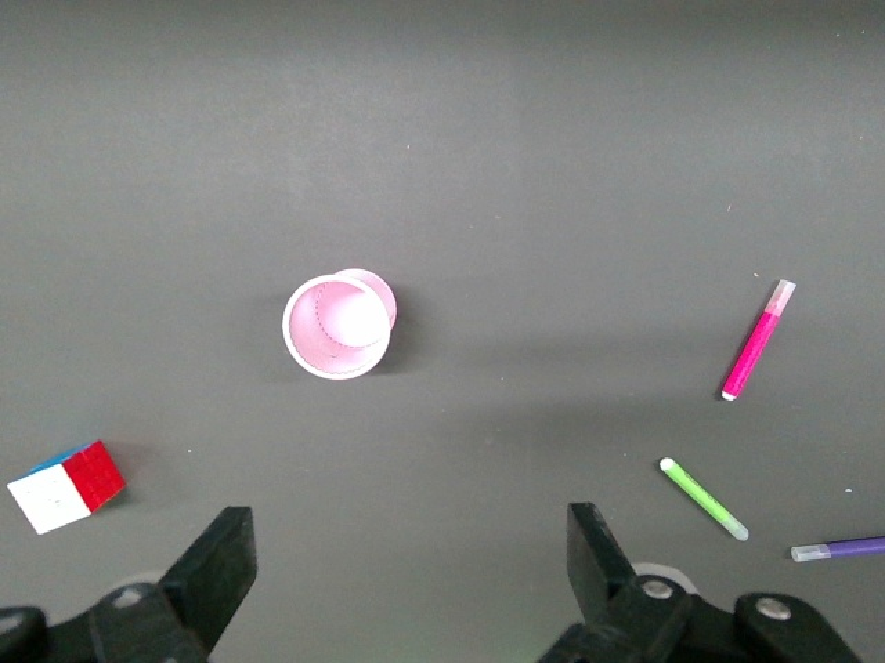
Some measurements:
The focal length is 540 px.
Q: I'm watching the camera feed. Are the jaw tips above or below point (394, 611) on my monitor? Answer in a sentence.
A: The jaw tips appear above point (394, 611) in the camera image.
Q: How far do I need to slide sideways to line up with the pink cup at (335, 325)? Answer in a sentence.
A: Measured left/right from the fingertips, the pink cup at (335, 325) sits 4.1 in to the left.
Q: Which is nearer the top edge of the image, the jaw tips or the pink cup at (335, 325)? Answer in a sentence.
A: The pink cup at (335, 325) is nearer the top of the image than the jaw tips.
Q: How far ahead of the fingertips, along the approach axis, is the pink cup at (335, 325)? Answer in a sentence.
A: Along the tool axis, the pink cup at (335, 325) sits beyond the tool tip by 15.1 in.
